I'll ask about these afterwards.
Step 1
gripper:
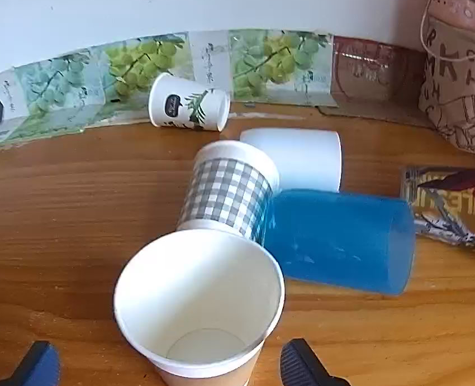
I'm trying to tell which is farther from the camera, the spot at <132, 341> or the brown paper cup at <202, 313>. Looks like the brown paper cup at <202, 313>.
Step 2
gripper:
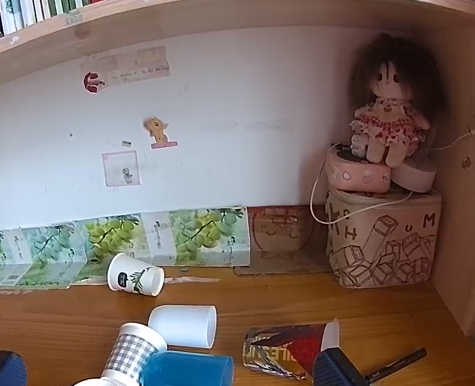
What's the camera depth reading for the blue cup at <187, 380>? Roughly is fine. Its depth is about 34 cm.
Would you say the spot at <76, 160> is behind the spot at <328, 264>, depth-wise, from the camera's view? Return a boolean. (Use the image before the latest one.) true
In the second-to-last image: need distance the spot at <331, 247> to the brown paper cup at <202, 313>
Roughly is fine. It comes to 9 cm.
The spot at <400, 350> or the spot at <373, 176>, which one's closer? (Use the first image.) It looks like the spot at <400, 350> is nearer.
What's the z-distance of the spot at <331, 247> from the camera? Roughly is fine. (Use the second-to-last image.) Somewhere near 21 cm.
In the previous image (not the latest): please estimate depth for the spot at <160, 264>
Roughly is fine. Estimated at 16 cm.
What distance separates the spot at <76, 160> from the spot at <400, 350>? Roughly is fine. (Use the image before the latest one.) Around 38 cm.
